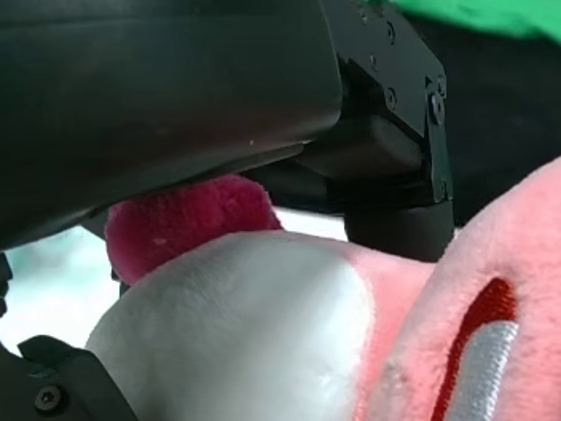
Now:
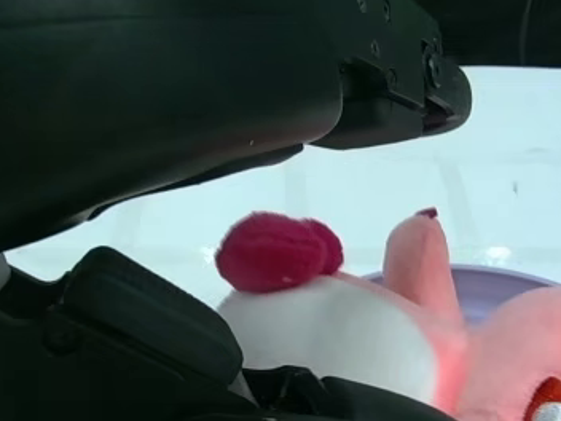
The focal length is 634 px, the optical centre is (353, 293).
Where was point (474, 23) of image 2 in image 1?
hidden
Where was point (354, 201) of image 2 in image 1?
hidden
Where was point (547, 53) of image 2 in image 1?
out of view
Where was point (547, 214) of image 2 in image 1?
out of view
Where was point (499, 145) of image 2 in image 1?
out of view
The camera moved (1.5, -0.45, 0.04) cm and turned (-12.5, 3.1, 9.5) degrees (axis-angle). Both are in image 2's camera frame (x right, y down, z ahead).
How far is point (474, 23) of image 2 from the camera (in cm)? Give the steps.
In image 1: hidden, so can't triangulate
Depth by eye ≈ 70.8 cm
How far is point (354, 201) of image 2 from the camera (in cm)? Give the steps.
In image 1: hidden, so can't triangulate
Depth by eye ≈ 35.9 cm
